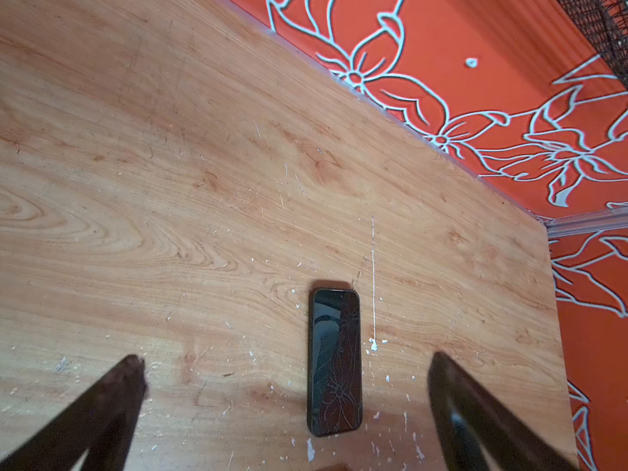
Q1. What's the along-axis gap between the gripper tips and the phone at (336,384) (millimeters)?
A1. Roughly 151 millimeters

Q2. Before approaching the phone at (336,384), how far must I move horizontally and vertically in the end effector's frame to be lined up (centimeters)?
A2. 6.7 centimeters right and 24.1 centimeters down

